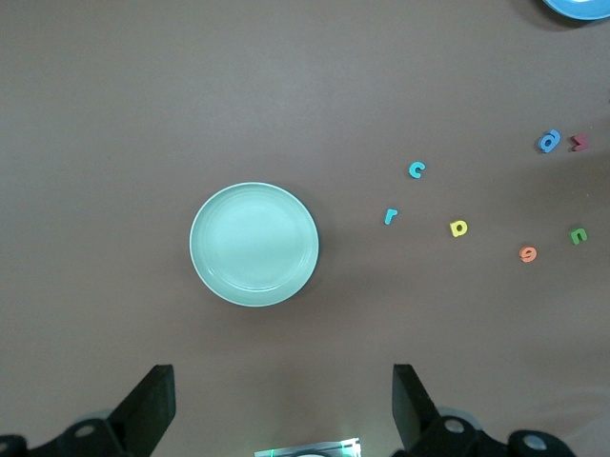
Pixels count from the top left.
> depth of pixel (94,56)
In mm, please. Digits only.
529
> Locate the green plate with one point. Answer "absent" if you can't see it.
(253,244)
